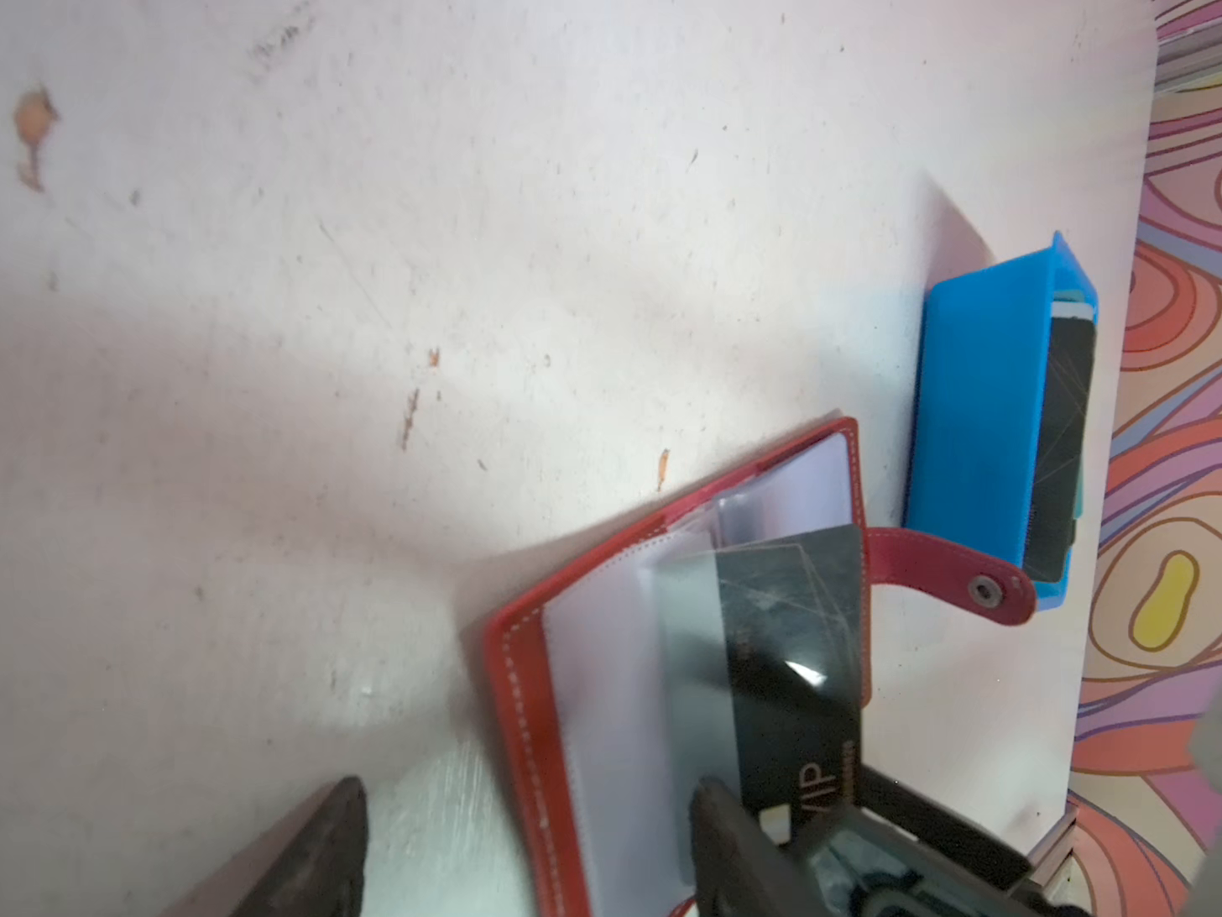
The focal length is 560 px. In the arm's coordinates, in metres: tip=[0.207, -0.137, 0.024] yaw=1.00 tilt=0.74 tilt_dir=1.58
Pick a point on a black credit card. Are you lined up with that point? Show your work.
Black credit card: pixel (791, 627)
Spot straight below the gripper: (461, 766)
Error right in the image ≈ 0.070 m
Error up in the image ≈ 0.020 m
Image right, in the arm's axes = (cos(yaw), sin(yaw)) = (cos(1.00), sin(1.00)) = (0.540, 0.841)
Image up, in the arm's axes = (-sin(yaw), cos(yaw)) = (-0.841, 0.540)
Move = error right × image right + error up × image up = 0.070 × (0.540, 0.841) + 0.020 × (-0.841, 0.540) = (0.021, 0.070) m
Goal = tip + move = (0.207, -0.137) + (0.021, 0.070) = (0.228, -0.067) m
Distance to move = √(0.021² + 0.070²) = 0.073 m
Lined up (within 0.02 m)? 0.073 ≥ 0.02, so no
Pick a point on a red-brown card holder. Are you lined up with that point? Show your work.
Red-brown card holder: pixel (524, 697)
Spot straight below the gripper: (461, 766)
Error right in the image ≈ 0.011 m
Error up in the image ≈ 0.013 m
Image right, in the arm's axes = (cos(yaw), sin(yaw)) = (cos(1.00), sin(1.00)) = (0.540, 0.841)
Image up, in the arm's axes = (-sin(yaw), cos(yaw)) = (-0.841, 0.540)
Move = error right × image right + error up × image up = 0.011 × (0.540, 0.841) + 0.013 × (-0.841, 0.540) = (-0.005, 0.016) m
Goal = tip + move = (0.207, -0.137) + (-0.005, 0.016) = (0.202, -0.121) m
Distance to move = √((-0.005)² + 0.016²) = 0.017 m
Lined up (within 0.02 m)? 0.017 < 0.02, so yes
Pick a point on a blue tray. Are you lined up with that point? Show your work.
Blue tray: pixel (973, 392)
Spot straight below the gripper: (461, 766)
Error right in the image ≈ 0.215 m
Error up in the image ≈ 0.078 m
Image right, in the arm's axes = (cos(yaw), sin(yaw)) = (cos(1.00), sin(1.00)) = (0.540, 0.841)
Image up, in the arm's axes = (-sin(yaw), cos(yaw)) = (-0.841, 0.540)
Move = error right × image right + error up × image up = 0.215 × (0.540, 0.841) + 0.078 × (-0.841, 0.540) = (0.051, 0.223) m
Goal = tip + move = (0.207, -0.137) + (0.051, 0.223) = (0.258, 0.086) m
Distance to move = √(0.051² + 0.223²) = 0.229 m
Lined up (within 0.02 m)? 0.229 ≥ 0.02, so no
